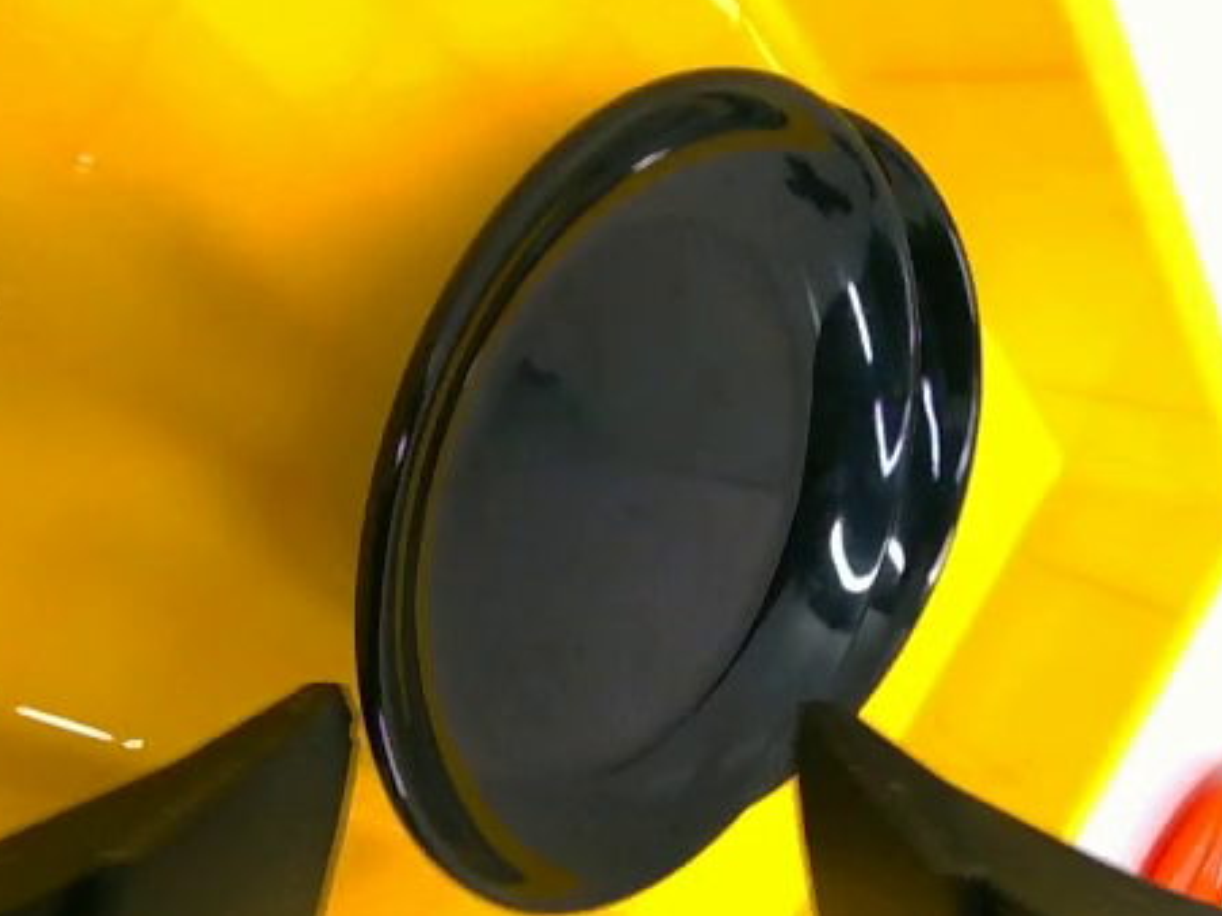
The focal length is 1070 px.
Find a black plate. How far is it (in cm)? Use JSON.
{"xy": [684, 410], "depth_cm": 18.9}
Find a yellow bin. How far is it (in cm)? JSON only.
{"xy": [112, 212], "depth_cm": 15.1}
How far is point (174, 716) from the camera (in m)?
0.18
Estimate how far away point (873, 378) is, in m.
0.22
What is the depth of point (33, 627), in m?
0.16
